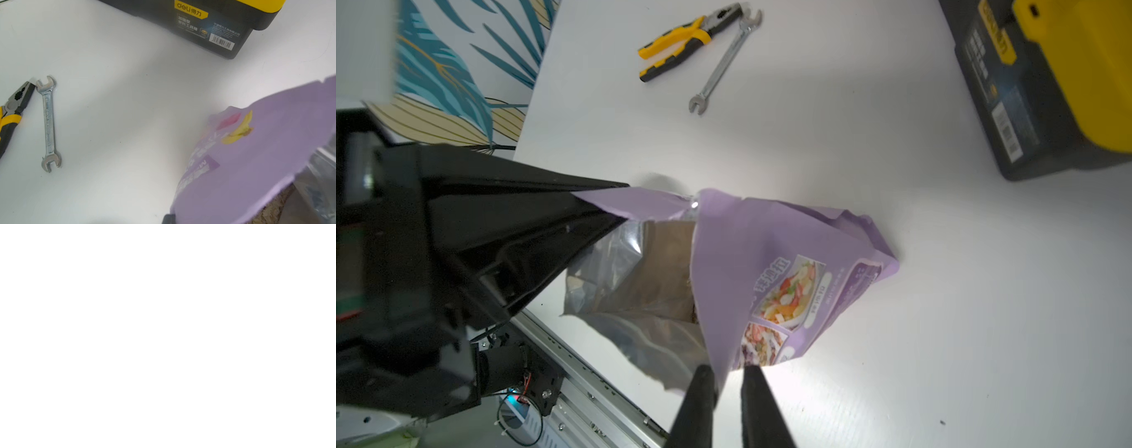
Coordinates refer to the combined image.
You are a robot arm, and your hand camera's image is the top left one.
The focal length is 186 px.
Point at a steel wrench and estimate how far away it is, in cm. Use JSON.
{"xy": [49, 123], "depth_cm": 30.1}
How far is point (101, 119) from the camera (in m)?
0.310
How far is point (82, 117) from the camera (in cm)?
31.0
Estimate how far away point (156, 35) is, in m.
0.353
